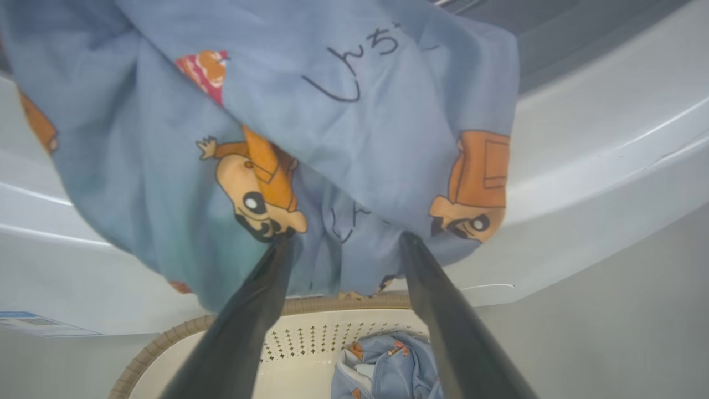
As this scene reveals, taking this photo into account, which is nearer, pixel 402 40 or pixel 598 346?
pixel 402 40

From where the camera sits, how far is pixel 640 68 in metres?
0.095

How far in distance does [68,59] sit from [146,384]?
24.0 cm

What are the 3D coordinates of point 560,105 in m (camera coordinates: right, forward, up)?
(0.084, 0.109, 0.035)

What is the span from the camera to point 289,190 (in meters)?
0.091

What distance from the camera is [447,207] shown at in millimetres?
86

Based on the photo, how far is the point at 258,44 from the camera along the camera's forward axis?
0.261 ft

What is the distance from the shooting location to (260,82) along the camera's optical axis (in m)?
0.078

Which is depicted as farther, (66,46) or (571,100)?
(571,100)

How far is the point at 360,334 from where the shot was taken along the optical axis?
28.7cm

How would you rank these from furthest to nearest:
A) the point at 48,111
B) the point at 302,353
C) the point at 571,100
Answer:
the point at 302,353 > the point at 571,100 > the point at 48,111

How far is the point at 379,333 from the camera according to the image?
284 mm

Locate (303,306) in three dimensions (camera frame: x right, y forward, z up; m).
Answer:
(-0.044, 0.239, -0.100)

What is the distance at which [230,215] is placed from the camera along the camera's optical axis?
0.091m

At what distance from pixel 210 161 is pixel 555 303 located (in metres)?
0.491

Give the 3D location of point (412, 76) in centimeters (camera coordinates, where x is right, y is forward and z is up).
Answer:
(1.7, 8.0, 3.4)

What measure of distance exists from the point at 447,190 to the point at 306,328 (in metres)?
0.242

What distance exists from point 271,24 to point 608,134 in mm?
144

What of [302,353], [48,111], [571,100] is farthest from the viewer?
[302,353]

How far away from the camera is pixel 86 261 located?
0.155 meters

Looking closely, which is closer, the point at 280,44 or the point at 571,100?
the point at 280,44

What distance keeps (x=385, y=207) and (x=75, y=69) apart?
0.314ft

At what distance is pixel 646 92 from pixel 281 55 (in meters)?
0.138
